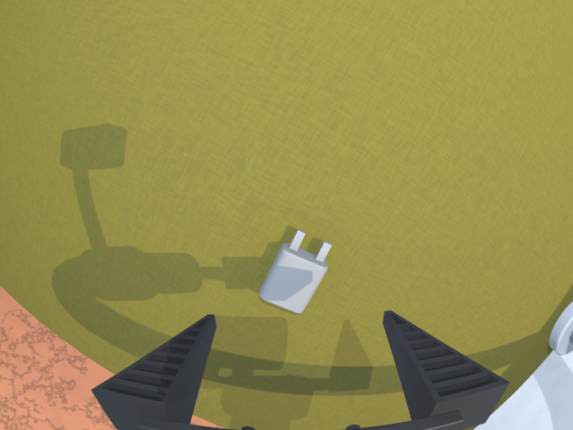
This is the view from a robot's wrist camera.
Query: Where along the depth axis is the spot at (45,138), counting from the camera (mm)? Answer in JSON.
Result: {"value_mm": 212}
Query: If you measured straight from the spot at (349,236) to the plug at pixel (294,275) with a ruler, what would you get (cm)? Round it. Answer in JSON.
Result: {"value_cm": 5}
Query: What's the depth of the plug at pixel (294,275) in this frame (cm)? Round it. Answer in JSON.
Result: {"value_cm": 22}
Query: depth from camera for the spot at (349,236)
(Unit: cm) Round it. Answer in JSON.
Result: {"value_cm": 23}
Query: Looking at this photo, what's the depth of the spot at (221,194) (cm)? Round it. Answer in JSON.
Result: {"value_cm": 22}
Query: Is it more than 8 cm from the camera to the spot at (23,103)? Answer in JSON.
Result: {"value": true}
